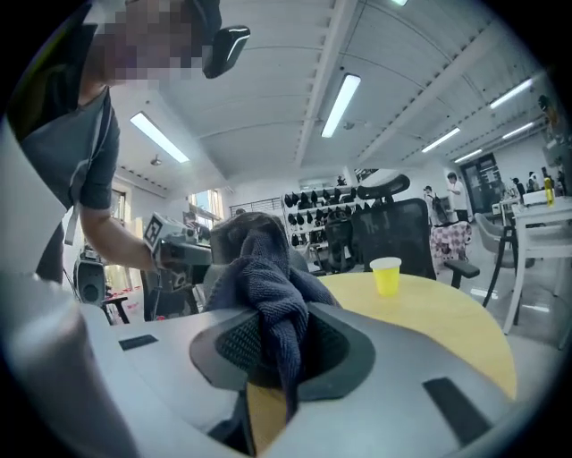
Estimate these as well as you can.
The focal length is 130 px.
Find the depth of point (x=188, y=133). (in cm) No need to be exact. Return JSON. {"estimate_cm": 151}
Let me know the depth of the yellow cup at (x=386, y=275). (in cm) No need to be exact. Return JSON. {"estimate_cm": 24}
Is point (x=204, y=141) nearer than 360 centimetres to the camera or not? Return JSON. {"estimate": true}
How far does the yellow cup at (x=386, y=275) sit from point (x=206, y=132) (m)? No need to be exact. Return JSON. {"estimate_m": 2.86}
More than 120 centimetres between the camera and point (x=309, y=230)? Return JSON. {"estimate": true}
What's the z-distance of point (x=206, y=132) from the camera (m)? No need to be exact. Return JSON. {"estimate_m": 1.79}
